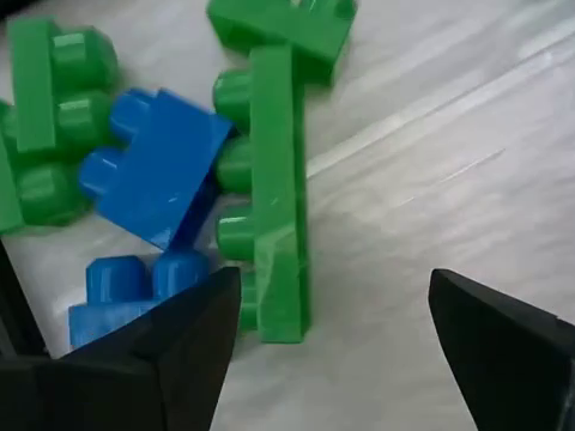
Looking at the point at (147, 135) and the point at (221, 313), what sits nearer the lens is the point at (221, 313).
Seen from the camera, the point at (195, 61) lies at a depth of 20 centimeters.
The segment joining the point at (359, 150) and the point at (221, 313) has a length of 13 centimeters.
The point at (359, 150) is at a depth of 20 centimeters.
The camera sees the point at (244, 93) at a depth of 17 centimeters.
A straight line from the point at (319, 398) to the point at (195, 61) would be 18 centimeters long.
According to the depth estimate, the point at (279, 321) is 16 centimeters from the camera.
